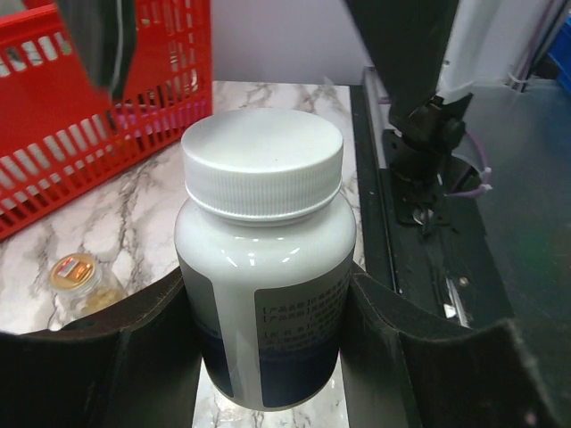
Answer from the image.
grip width for the white cap (centimetres)	3.5
grip width for the bottle near x=264, y=229 (centimetres)	4.5
the bottle near x=264, y=229 long side (centimetres)	9.2
3D distance between the bottle near x=264, y=229 and the white cap near x=260, y=164 (centimetres)	1.6
